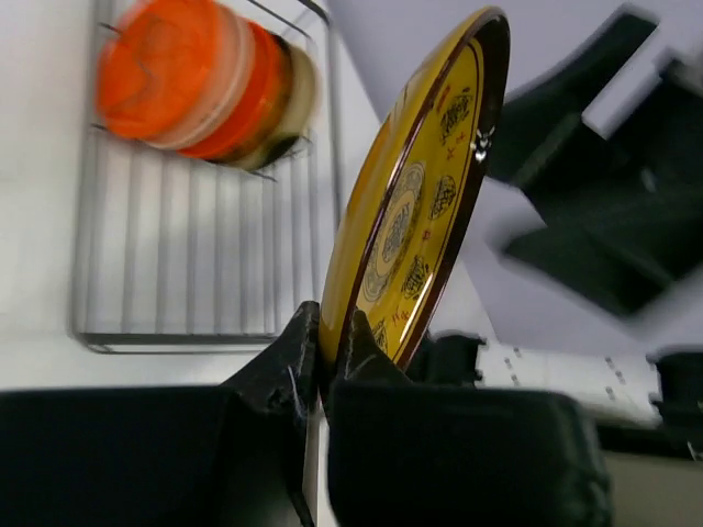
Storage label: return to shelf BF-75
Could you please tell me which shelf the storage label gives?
The label gives shelf BF-75.
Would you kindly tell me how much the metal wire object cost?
Can't tell from the photo
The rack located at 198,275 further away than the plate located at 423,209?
Yes
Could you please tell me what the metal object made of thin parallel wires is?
A dish rack
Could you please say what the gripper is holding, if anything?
The gripper is holding a yellow patterned plate with a dark brown rim.
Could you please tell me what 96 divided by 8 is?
12
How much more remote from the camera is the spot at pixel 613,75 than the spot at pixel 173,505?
Relative to the camera, the spot at pixel 613,75 is deeper than the spot at pixel 173,505 by 6.8 inches.
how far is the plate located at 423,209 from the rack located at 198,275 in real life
The vector from the rack located at 198,275 to the plate located at 423,209 has a length of 12.6 inches.
